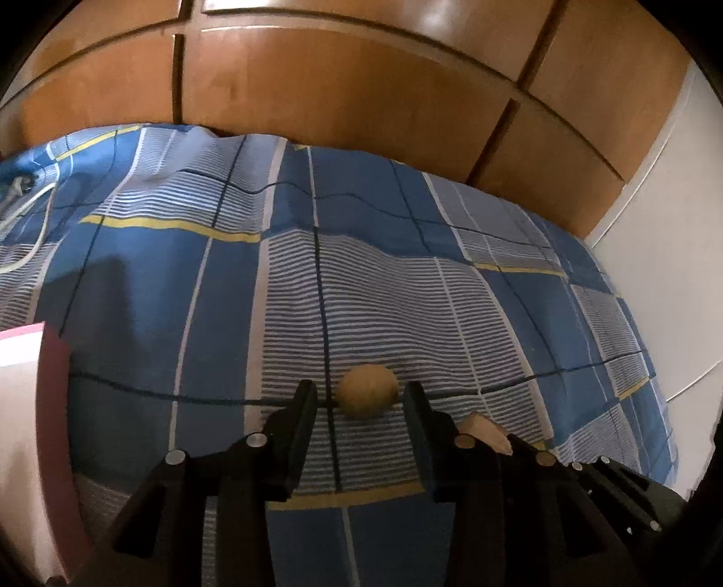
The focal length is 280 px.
<question>I want the one farther from the camera, the surface at (162, 282) or the wooden wardrobe at (339, 90).
A) the wooden wardrobe at (339, 90)
B) the surface at (162, 282)</question>
<answer>A</answer>
<question>Are the camera and the surface at (331, 440) separated by more than 2 inches?
A) No
B) Yes</question>
<answer>B</answer>
<question>Let me know the depth of the surface at (415, 226).
A) 8.9 inches
B) 4.2 inches</question>
<answer>A</answer>
<question>Depth of the round fruit at (368, 391) from the viewer?
A) 1.2 inches
B) 4.6 inches
C) 2.3 inches</question>
<answer>B</answer>
<question>Report the depth value at the checked bedspread at (407, 294).
A) 3.2 inches
B) 6.9 inches
C) 15.0 inches
D) 32.4 inches</question>
<answer>B</answer>
<question>Identify the one closer to the camera: the surface at (476, 276) or the surface at (395, 426).
A) the surface at (395, 426)
B) the surface at (476, 276)</question>
<answer>A</answer>
<question>In the actual world, the surface at (336, 356) is how far from the surface at (288, 398)?
A) 2.0 inches
B) 3.1 inches
C) 5.0 inches
D) 1.2 inches</question>
<answer>D</answer>
